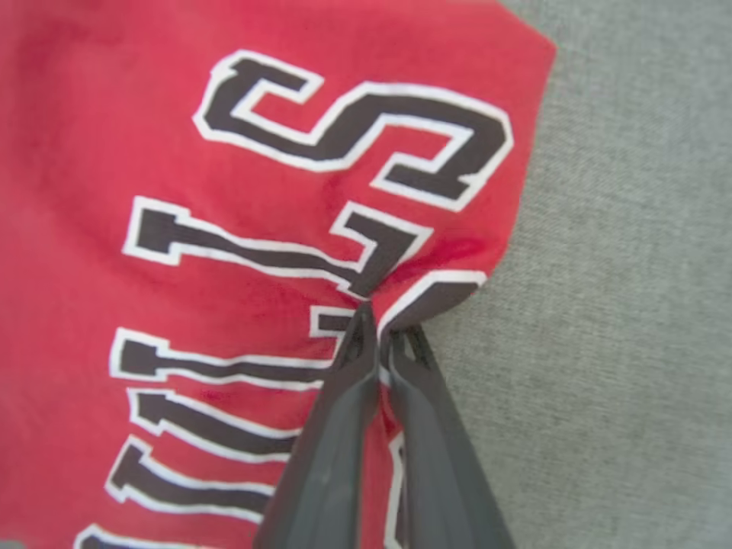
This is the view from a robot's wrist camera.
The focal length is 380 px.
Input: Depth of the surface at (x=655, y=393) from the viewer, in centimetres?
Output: 9.8 cm
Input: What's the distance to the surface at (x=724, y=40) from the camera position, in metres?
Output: 0.100 m
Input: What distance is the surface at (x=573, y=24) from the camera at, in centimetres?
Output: 10.4 cm
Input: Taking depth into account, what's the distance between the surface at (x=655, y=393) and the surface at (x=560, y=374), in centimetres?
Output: 2.9 cm
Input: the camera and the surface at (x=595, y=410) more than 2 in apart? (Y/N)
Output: Y
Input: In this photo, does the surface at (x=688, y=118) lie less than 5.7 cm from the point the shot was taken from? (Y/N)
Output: N
